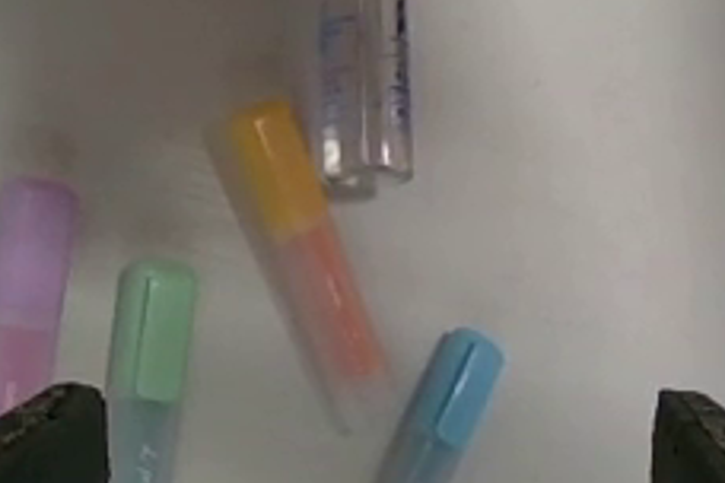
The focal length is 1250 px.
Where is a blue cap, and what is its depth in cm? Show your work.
Pixel: (465, 363)
Opposite edges: (433, 434), (483, 335)
Size in pixels = √((483 − 433)² + (434 − 335)²) = 111 px
Physical size ≈ 4.2 cm
Distance = focal length × physical size ÷ size in pixels = 1250 × 4.2 ÷ 111 = 47.3 cm
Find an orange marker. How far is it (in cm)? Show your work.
Pixel: (262, 154)
Opposite edges: (245, 109), (362, 421)
Size in pixels = √((362 − 245)² + (421 − 109)²) = 333 px
Physical size ≈ 11.7 cm
Distance = focal length × physical size ÷ size in pixels = 1250 × 11.7 ÷ 333 = 43.9 cm
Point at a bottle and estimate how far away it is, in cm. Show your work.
Pixel: (360, 93)
Opposite edges: (311, 47), (404, 44)
Size in pixels = √((404 − 311)² + (47 − 44)²) = 93 px
Physical size ≈ 3.3 cm
Distance = focal length × physical size ÷ size in pixels = 1250 × 3.3 ÷ 93 = 44.4 cm
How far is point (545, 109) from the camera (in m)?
0.51
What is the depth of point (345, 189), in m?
0.45
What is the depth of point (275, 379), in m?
0.43
